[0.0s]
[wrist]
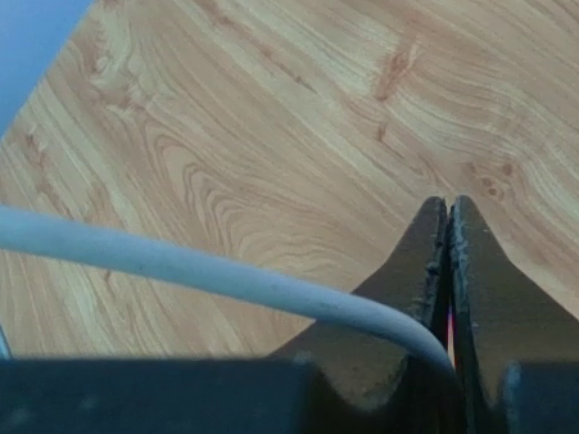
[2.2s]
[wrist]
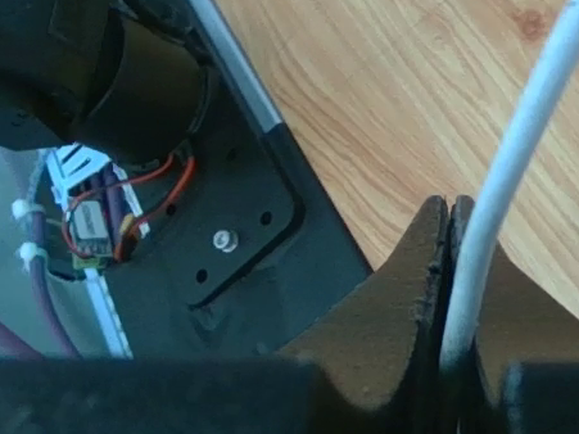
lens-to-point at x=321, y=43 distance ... 396 mm.
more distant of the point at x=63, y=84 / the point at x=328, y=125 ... The point at x=328, y=125.
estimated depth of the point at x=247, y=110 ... 404 mm.
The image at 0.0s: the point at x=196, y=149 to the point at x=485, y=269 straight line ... 406 mm.
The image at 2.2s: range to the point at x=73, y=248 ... 444 mm.
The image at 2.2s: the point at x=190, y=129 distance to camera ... 405 mm.
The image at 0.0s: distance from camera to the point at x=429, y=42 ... 395 mm.
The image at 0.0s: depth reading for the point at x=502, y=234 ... 334 mm.
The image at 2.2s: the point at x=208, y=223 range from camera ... 394 mm.
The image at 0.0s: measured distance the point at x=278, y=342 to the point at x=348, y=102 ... 122 mm.
